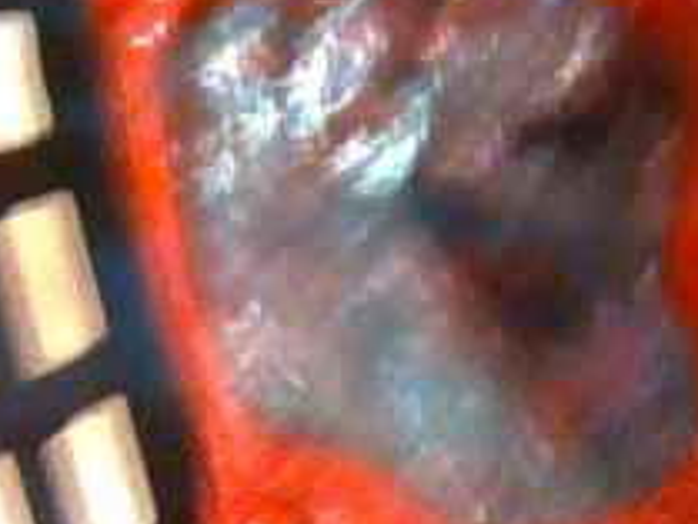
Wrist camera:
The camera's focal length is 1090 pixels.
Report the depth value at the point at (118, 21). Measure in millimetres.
161
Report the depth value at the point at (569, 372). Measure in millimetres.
133
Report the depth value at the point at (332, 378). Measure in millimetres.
154
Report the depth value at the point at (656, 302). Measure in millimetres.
130
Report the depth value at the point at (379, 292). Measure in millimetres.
143
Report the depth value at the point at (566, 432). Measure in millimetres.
135
